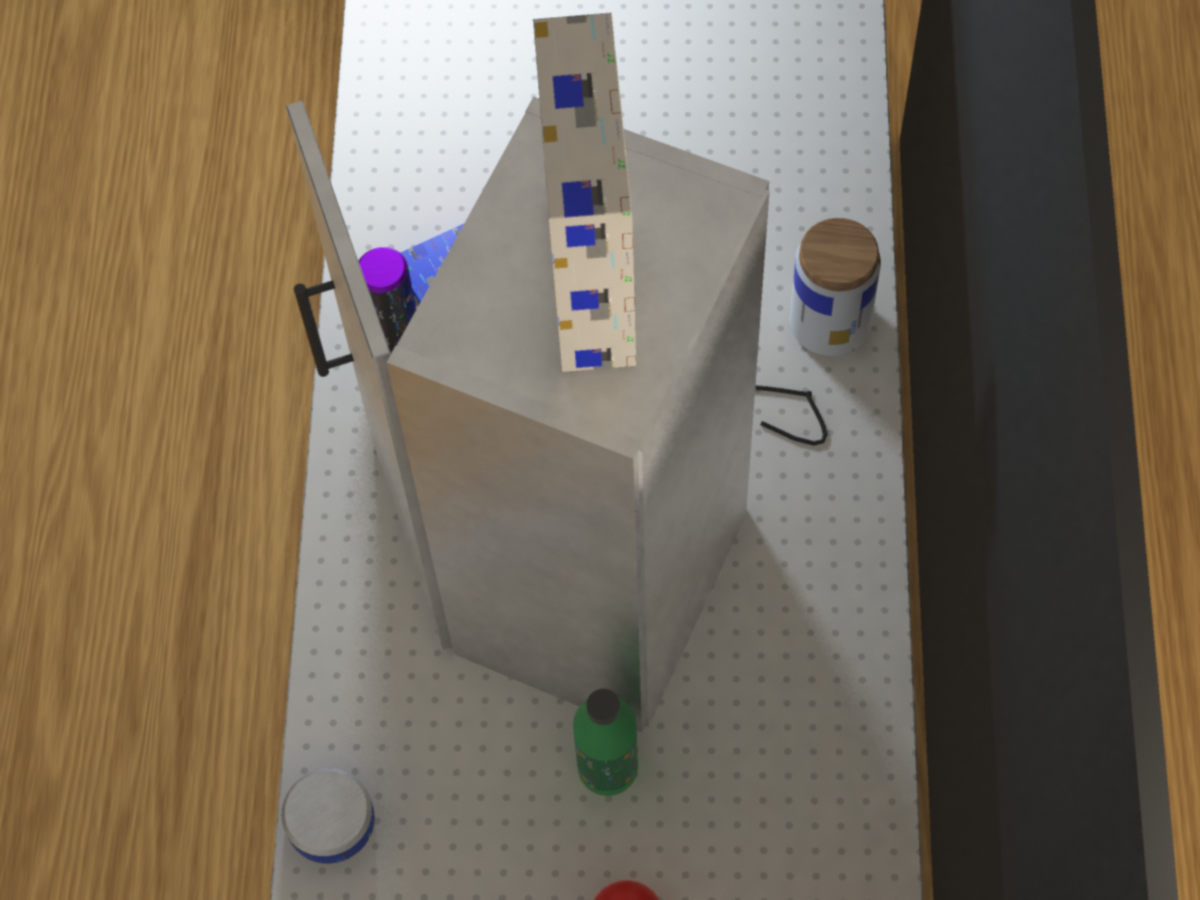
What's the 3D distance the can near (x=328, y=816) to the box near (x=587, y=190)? 0.85 m
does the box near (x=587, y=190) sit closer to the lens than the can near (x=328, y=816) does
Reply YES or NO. YES
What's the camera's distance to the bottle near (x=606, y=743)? 2.07 m
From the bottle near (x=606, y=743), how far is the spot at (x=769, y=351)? 0.52 m
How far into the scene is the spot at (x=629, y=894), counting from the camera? 2.09 m
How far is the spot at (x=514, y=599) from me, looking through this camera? 2.05 m
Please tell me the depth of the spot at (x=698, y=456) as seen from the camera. 1.92 m
